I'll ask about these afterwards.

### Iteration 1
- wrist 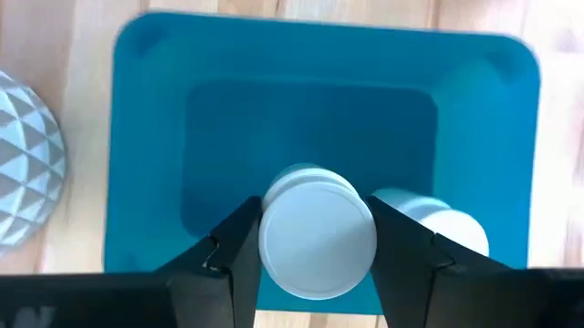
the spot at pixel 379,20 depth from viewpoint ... 0.193 meters
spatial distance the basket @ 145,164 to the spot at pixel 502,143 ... 0.176 meters
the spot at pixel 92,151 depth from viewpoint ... 0.190 meters
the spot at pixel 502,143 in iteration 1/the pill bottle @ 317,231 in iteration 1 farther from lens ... the spot at pixel 502,143 in iteration 1
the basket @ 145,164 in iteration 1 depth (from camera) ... 0.149 meters

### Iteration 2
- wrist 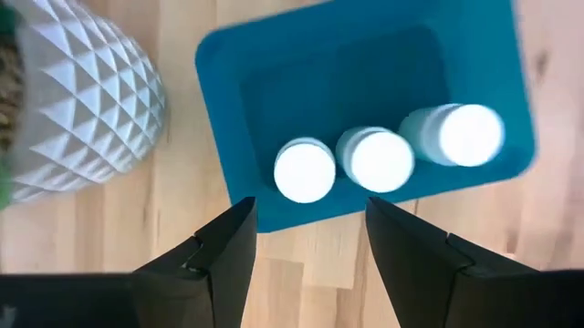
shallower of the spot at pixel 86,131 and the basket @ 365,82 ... the spot at pixel 86,131
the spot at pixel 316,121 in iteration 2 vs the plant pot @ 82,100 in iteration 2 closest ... the plant pot @ 82,100 in iteration 2
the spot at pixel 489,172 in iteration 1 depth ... 0.149 meters
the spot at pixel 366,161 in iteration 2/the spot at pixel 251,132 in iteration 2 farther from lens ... the spot at pixel 251,132 in iteration 2
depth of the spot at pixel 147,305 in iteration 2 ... 0.037 meters
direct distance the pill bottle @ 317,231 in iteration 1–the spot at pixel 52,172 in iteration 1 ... 0.174 meters
